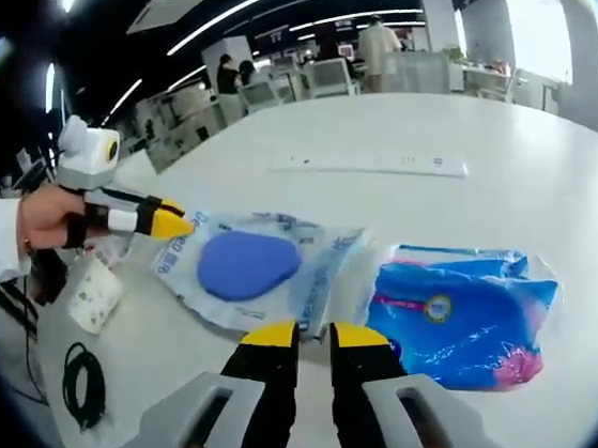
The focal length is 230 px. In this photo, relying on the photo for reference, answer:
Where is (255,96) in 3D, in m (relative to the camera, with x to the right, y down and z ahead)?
(-0.553, -1.558, 2.432)

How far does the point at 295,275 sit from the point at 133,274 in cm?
24.1

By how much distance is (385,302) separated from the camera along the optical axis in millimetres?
125

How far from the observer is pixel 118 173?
1.376 metres

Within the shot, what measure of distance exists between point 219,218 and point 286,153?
0.664 feet

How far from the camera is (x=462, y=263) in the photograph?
0.130m

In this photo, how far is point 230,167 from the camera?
0.427 metres

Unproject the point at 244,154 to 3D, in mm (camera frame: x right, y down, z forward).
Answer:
(-119, -150, 465)

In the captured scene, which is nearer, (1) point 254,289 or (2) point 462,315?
(2) point 462,315

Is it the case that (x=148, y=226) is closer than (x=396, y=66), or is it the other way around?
(x=148, y=226)

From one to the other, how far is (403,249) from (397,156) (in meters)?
0.179

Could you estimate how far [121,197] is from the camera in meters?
0.203

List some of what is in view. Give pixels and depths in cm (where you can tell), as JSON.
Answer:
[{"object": "small white sachet", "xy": [89, 294]}, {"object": "coiled black cable", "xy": [78, 383]}, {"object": "blue packet", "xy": [468, 317], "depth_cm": 10.3}]

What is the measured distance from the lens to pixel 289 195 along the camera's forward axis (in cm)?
28.5

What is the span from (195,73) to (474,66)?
551.3 centimetres

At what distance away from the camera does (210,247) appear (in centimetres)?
22.5

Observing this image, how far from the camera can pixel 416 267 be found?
0.112m

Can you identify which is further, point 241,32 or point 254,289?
point 241,32
